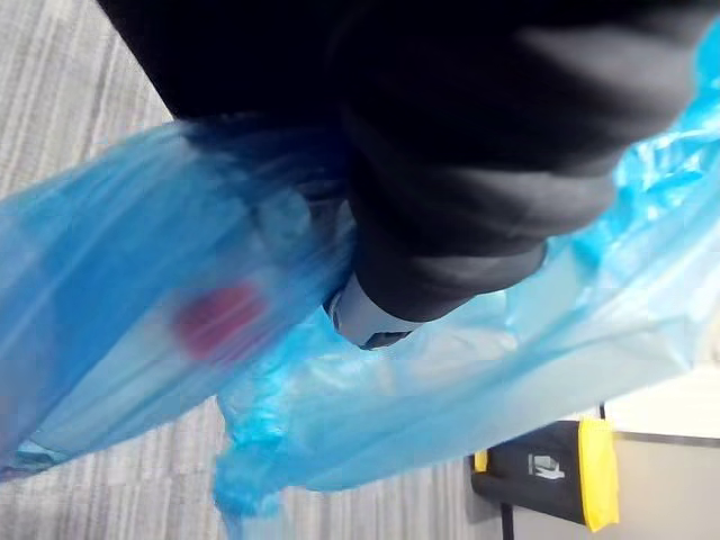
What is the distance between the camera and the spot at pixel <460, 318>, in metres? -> Approximately 0.138 m
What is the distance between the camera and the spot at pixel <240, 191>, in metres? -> Approximately 0.097 m
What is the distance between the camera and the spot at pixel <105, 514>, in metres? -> Approximately 0.510 m
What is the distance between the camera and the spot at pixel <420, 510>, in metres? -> Approximately 1.061 m
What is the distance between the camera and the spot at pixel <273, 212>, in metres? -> Approximately 0.098 m
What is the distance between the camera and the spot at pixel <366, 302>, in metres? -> Approximately 0.099 m
